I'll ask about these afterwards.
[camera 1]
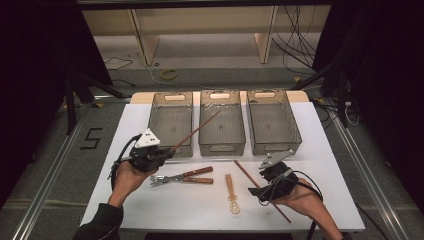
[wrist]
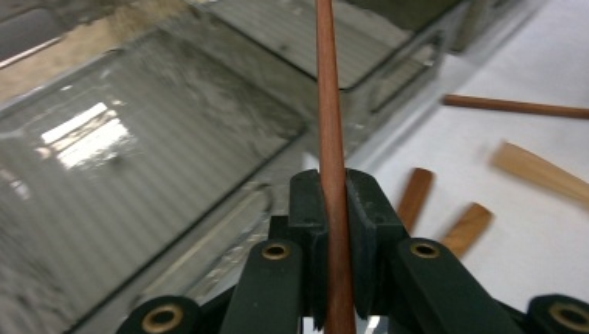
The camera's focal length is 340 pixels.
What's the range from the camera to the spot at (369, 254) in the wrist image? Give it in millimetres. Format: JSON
{"result_mm": 75}
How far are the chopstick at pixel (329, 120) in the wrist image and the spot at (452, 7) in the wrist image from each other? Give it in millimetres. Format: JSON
{"result_mm": 170}
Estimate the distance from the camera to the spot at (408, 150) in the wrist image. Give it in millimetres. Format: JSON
{"result_mm": 256}
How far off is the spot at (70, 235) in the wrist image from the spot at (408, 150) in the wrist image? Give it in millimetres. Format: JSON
{"result_mm": 244}
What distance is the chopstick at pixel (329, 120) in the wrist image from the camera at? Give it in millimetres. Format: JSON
{"result_mm": 124}
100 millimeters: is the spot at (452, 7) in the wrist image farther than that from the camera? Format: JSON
{"result": true}
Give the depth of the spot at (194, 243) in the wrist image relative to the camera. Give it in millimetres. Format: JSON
{"result_mm": 150}
